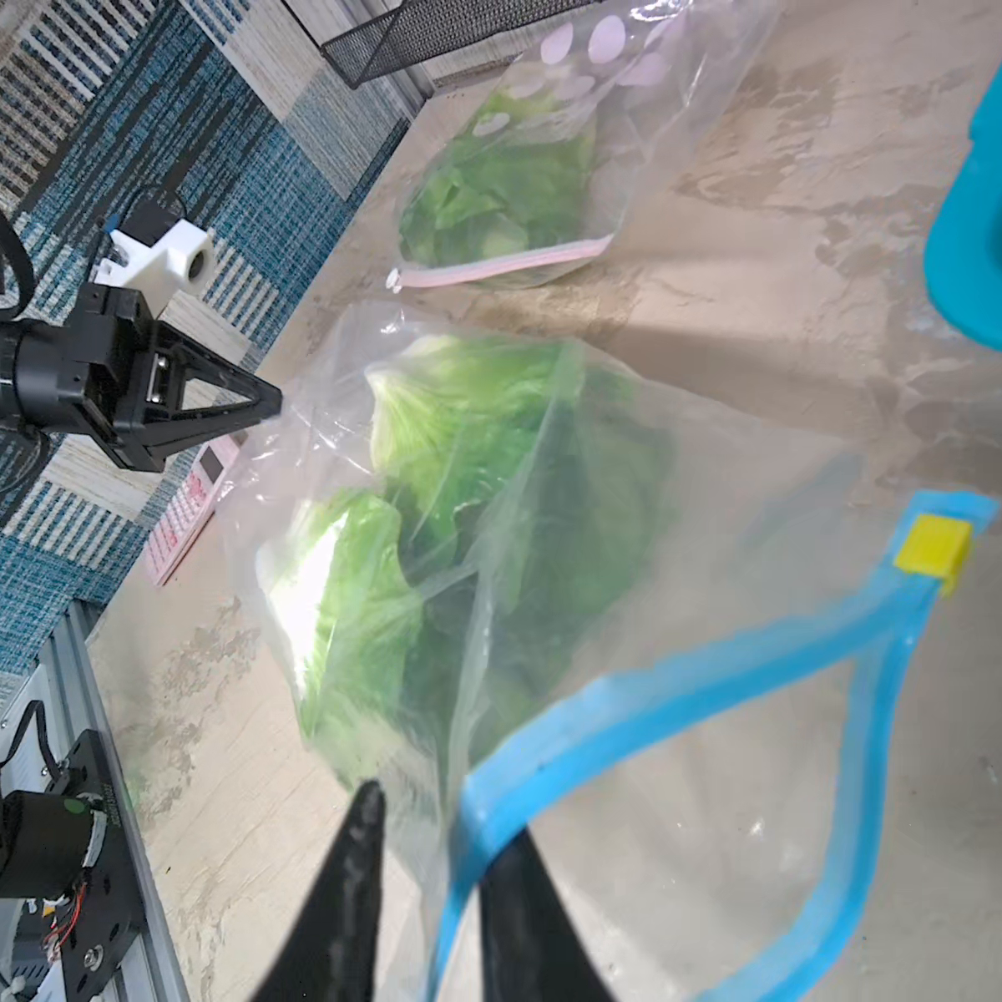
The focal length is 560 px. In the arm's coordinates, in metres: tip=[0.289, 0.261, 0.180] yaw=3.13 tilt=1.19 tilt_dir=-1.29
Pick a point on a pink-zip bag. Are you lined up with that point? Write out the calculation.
Pink-zip bag: at (594, 119)
Where the gripper would land if lowered vertically: (705, 882)
Offset right in the image ≈ 0.052 m, ignoring height (the point only appears left of the landing spot because of the viewpoint)
Offset up in the image ≈ 0.332 m
Image right, in the arm's axes = (cos(yaw), sin(yaw)) = (cos(3.13), sin(3.13)) = (-1.000, 0.012)
Image up, in the arm's axes = (-sin(yaw), cos(yaw)) = (-0.012, -1.000)
Move = offset right * image right + offset up * image up = 0.052 * (-1.000, 0.012) + 0.332 * (-0.012, -1.000) = (-0.056, -0.331) m
Target = tip + move = (0.289, 0.261) + (-0.056, -0.331) = (0.233, -0.070) m
Distance to move = sqrt((-0.056)^2 + (-0.331)^2) = 0.336 m
Lined up (within 0.02 m)? 0.336 >= 0.02, so no
